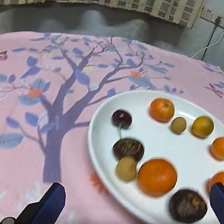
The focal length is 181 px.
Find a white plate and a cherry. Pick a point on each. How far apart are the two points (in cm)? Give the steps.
White plate: at (162, 144), depth ≈ 27.2 cm
Cherry: at (121, 118), depth ≈ 25.2 cm
Offset across the image ≈ 7.1 cm
Depth offset = 27.2 − 25.2 = 2.0 cm
Straight-line distance = √(offset across the image² + depth offset²) = √(7.1² + 2.0²) = 7.4 cm
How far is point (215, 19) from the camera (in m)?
0.911
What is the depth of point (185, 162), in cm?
25.9
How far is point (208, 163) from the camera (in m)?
0.270
